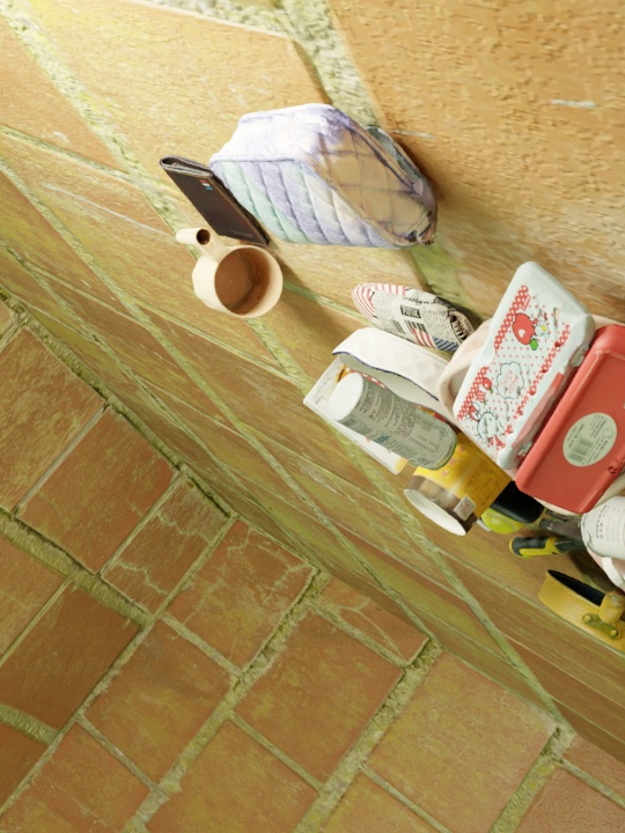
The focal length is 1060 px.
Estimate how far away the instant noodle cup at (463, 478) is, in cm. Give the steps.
Edges: (484, 453), (428, 519)
Real span ≈ 10.6 cm
Span in the image = √((484 − 428)² + (519 − 453)²) = 87 px
Depth = focal length × real span / span in the image = 1060 × 10.6 / 87 = 129.1 cm
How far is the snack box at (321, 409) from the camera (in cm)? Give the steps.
Edges: (312, 387), (406, 467)
Real span ≈ 16.1 cm
Span in the image = √((406 − 312)² + (467 − 387)²) = 123 px
Depth = focal length × real span / span in the image = 1060 × 16.1 / 123 = 138.7 cm
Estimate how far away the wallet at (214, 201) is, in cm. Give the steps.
Edges: (171, 155), (253, 245)
Real span ≈ 13.6 cm
Span in the image = √((253 − 171)² + (245 − 155)²) = 122 px
Depth = focal length × real span / span in the image = 1060 × 13.6 / 122 = 118.2 cm
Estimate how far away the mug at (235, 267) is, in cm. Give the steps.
Edges: (175, 240), (283, 279)
Real span ≈ 13.6 cm
Span in the image = √((283 − 175)² + (279 − 240)²) = 115 px
Depth = focal length × real span / span in the image = 1060 × 13.6 / 115 = 125.4 cm
